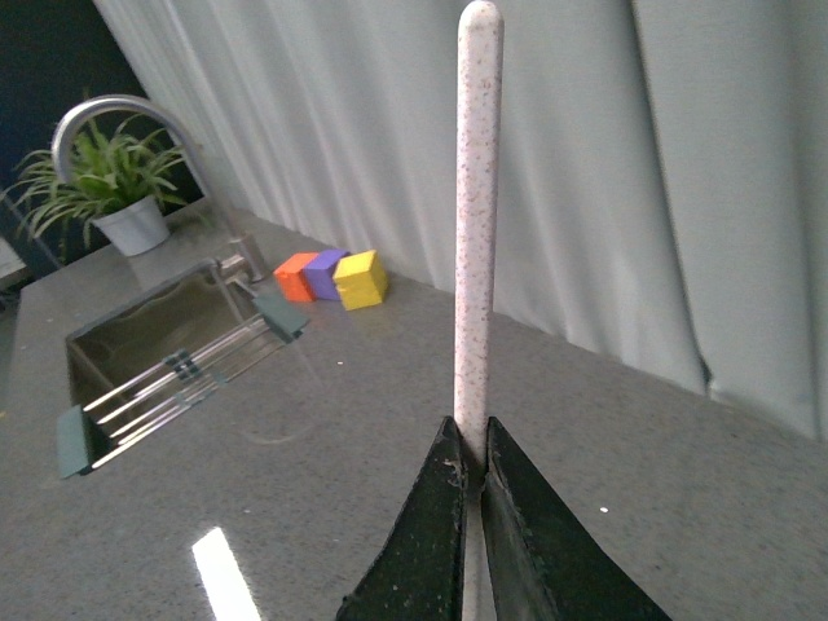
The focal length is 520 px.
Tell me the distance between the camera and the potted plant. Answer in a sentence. The depth is 53.5 inches.
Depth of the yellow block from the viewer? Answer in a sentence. The depth is 30.0 inches.
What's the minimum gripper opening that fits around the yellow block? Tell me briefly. Looks like 3.1 inches.
